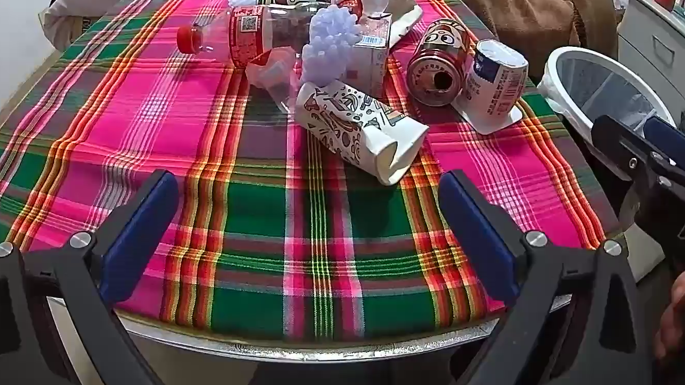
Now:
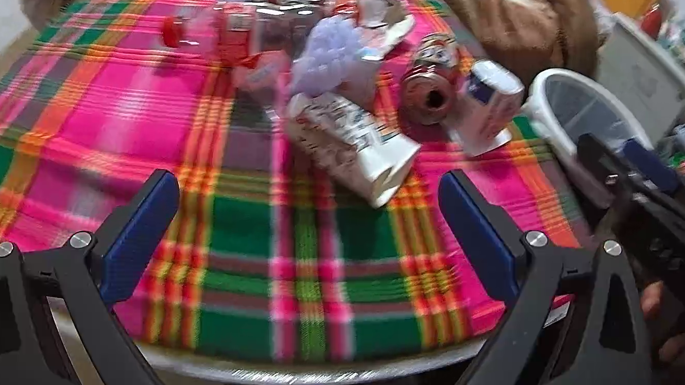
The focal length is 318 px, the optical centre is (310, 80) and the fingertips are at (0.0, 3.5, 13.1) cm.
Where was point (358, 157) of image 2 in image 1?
[361, 135]
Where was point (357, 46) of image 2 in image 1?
[354, 31]
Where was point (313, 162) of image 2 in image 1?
[324, 147]
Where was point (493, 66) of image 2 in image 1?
[496, 44]
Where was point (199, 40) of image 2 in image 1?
[214, 45]
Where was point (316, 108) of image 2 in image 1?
[321, 95]
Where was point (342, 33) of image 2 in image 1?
[338, 20]
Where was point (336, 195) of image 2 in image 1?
[347, 177]
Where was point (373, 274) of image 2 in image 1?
[385, 251]
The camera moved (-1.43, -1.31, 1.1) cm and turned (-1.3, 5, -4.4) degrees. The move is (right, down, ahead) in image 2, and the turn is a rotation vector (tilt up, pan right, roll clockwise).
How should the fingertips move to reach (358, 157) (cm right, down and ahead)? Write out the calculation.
Same point in image 1: (361, 135)
Lens distortion: small
Without the rotation = (361, 135) rotated by (1.3, -5, 4.4) degrees = (329, 130)
Parallax in x = 329 - 358 = -29 px
Pixels from centre = 329 - 310 = 19 px
Depth = (focal length * move right - pixels from centre * move ahead) / parallax = (318 * (-1.43) - 19 * 1.1) / (-29) = (-454.74 - 20.9) / (-29) = -475.64 / (-29) = 16.4 cm
Right of the camera = (x - centre x) * depth / focal length = (358 - 310) * 16.4 / 318 = 2.5 cm
Down from the camera = (y - centre y) * depth / focal length = (157 - 80) * 16.4 / 318 = 4.0 cm
From the fingertips = (right, down, depth) - fingertips = (2.5, 4.0, 16.4) - (0.0, 3.5, 13.1) = (2.5, 0.5, 3.3) cm
If I closed now, would that point be between the fingertips? no
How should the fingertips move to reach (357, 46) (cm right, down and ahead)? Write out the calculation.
Same point in image 1: (354, 31)
Lens distortion: small
Without the rotation = (354, 31) rotated by (1.3, -5, 4.4) degrees = (330, 26)
Parallax in x = 330 - 357 = -27 px
Pixels from centre = 330 - 310 = 20 px
Depth = (focal length * move right - pixels from centre * move ahead) / parallax = (318 * (-1.43) - 20 * 1.1) / (-27) = (-454.74 - 22) / (-27) = -476.74 / (-27) = 17.7 cm
Right of the camera = (x - centre x) * depth / focal length = (357 - 310) * 17.7 / 318 = 2.6 cm
Down from the camera = (y - centre y) * depth / focal length = (46 - 80) * 17.7 / 318 = -1.9 cm
From the fingertips = (right, down, depth) - fingertips = (2.6, -1.9, 17.7) - (0.0, 3.5, 13.1) = (2.6, -5.4, 4.6) cm
If I closed now, would that point be between the fingertips? no
